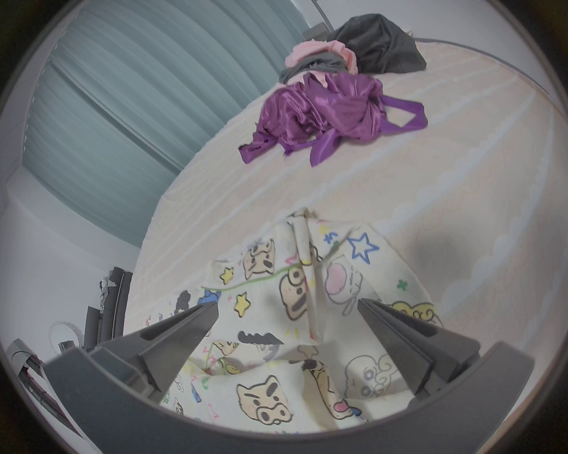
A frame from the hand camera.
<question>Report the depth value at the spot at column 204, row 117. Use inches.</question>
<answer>41.5 inches</answer>
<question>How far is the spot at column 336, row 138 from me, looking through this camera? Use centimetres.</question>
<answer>18.3 centimetres</answer>
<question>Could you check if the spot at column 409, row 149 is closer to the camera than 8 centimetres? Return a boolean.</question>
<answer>false</answer>
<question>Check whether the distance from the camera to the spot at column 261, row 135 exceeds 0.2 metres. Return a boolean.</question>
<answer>true</answer>
